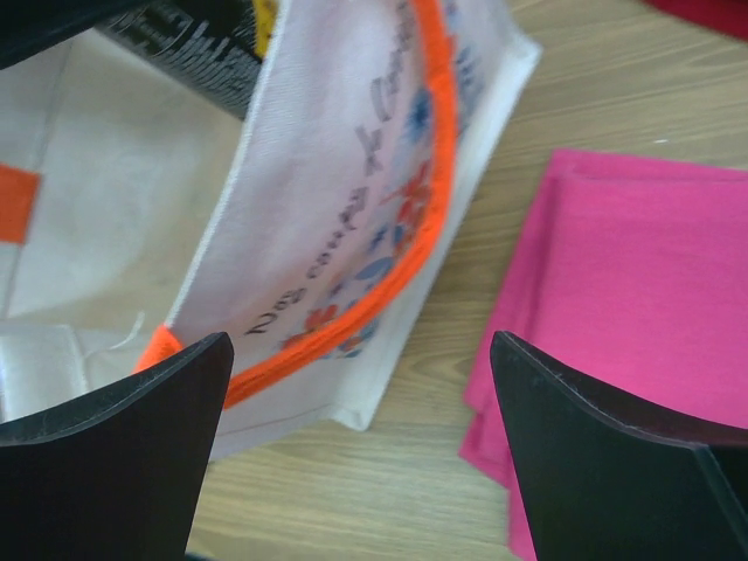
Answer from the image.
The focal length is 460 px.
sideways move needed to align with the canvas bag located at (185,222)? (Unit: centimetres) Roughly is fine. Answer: That's 12 centimetres to the left.
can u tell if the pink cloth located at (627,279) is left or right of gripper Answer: Right, judging by the image.
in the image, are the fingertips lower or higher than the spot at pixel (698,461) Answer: In the image, the fingertips appear higher than the spot at pixel (698,461).
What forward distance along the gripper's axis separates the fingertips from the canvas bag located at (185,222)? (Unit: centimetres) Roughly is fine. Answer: 15 centimetres.
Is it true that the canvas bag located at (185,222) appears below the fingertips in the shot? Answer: No.
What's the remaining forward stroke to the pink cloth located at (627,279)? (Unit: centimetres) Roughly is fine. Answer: Looks like 10 centimetres.
